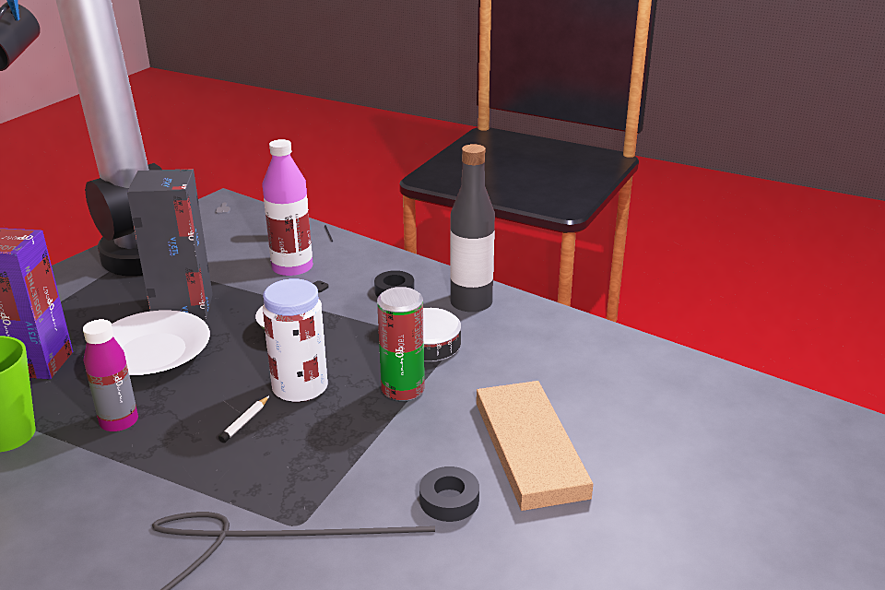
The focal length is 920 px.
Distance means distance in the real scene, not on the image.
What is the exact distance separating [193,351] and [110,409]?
6.12 inches

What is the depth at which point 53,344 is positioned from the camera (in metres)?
1.159

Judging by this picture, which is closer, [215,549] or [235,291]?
[215,549]

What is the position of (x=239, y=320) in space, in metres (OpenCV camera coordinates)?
(-0.280, 0.035, 1.274)

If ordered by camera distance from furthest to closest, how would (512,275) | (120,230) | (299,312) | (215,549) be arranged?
(512,275) > (120,230) > (299,312) > (215,549)

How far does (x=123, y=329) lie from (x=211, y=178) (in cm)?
206.5

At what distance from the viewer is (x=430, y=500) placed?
94.3 cm

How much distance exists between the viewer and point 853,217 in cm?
292.9

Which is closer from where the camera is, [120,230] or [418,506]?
[418,506]

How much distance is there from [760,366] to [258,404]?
1503 mm

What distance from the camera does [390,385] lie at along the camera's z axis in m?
1.103

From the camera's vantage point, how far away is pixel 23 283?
3.561 ft

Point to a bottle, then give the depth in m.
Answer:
[472, 236], 1.230 m

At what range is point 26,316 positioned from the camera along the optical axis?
1.110 metres

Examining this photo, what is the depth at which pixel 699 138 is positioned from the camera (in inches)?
127.19

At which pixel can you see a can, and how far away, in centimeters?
[401,343], 106.7 centimeters

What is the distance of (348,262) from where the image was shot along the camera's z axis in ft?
4.648

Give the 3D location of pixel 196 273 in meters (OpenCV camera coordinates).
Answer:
(-0.329, -0.029, 1.238)

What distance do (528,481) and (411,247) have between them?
3.933 ft
